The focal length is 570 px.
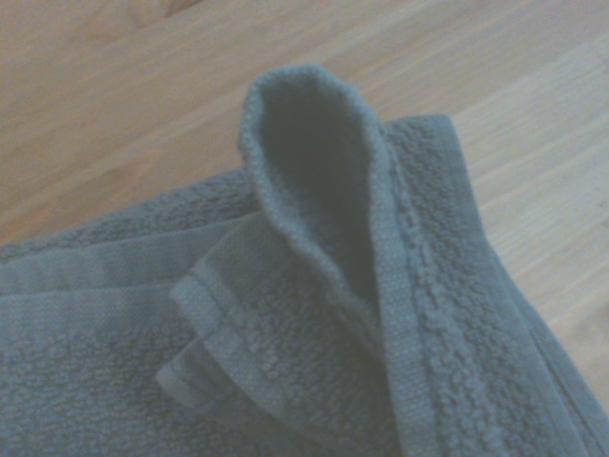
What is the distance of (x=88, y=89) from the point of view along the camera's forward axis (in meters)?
0.231

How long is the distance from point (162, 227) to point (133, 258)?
0.014 m

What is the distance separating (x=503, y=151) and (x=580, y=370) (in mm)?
91

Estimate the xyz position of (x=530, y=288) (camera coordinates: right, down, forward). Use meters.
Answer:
(0.090, 0.021, 0.228)

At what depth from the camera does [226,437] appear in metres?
0.175

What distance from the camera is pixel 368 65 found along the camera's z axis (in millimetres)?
243

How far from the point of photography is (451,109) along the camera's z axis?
0.242 metres

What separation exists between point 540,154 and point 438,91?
0.164 ft

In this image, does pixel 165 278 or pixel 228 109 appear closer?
pixel 165 278

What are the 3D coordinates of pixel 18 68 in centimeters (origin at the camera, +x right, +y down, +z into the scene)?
(-11.2, -6.6, 23.0)

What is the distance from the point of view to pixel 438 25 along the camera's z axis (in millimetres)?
251

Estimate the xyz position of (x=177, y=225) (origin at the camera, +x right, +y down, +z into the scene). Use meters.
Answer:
(-0.042, -0.003, 0.194)

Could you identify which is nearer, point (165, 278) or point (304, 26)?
point (165, 278)

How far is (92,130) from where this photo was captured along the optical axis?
0.227 m

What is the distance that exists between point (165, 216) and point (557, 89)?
0.174 meters

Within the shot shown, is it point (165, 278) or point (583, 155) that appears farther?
point (583, 155)

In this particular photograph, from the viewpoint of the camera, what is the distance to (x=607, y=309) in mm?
228

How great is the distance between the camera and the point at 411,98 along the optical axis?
0.793ft

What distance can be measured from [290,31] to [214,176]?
80 millimetres

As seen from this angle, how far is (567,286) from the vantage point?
0.752 ft
